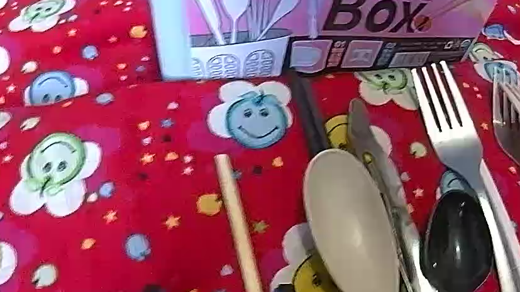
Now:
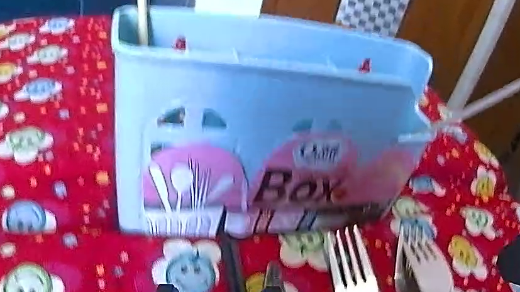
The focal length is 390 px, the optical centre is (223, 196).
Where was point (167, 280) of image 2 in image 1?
[228, 129]
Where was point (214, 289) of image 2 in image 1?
[287, 133]
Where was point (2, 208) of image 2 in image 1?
[23, 84]
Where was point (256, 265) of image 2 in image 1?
[334, 106]
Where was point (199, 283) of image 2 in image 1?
[268, 128]
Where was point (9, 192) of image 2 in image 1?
[30, 66]
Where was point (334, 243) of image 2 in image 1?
[420, 81]
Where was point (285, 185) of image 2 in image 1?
[360, 6]
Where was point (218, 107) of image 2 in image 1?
out of view
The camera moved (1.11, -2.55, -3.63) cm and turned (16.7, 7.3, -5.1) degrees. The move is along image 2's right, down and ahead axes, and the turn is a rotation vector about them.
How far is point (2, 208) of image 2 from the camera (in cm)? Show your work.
In image 1: (23, 84)
Lens distortion: too large to triangulate
Depth by eye ≈ 22.0 cm
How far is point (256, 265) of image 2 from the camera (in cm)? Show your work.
In image 1: (334, 106)
Lens distortion: too large to triangulate
Depth by eye ≈ 21.2 cm
